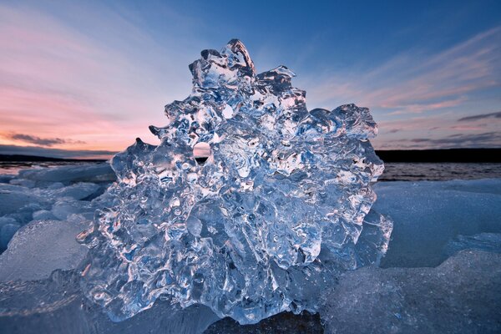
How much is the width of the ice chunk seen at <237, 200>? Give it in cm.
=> 46.0 cm
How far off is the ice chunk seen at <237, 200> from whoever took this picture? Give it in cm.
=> 44.9 cm
